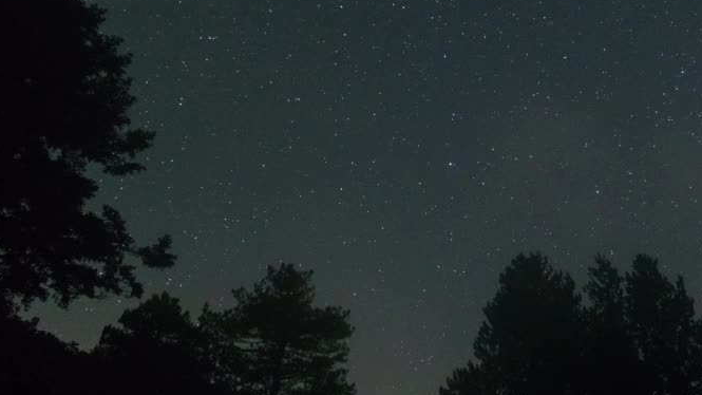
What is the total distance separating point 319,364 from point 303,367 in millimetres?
564

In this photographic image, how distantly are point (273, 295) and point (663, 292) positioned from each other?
14.1 metres

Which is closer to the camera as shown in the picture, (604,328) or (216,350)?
(604,328)

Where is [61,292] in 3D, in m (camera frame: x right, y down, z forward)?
(-6.38, 2.10, 14.98)

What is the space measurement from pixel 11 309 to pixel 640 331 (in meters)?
17.5

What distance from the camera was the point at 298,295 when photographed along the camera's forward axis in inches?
935

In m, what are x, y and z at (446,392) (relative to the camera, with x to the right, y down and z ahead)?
(3.53, 7.03, 21.71)

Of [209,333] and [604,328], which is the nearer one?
[604,328]

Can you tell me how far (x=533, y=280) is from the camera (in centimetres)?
2065

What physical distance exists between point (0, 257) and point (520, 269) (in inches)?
599

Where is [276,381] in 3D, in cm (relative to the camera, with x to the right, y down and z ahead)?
(-247, 648, 2226)

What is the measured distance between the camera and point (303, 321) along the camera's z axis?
75.8 feet

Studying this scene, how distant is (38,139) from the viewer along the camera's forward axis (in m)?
14.8

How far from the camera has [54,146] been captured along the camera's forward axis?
51.0 ft

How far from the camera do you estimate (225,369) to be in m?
22.0

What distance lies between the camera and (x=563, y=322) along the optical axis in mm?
18806

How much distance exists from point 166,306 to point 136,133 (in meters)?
5.38

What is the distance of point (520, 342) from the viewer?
19419 millimetres

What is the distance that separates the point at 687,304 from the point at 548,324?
4877 mm

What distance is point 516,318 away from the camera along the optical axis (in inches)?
786
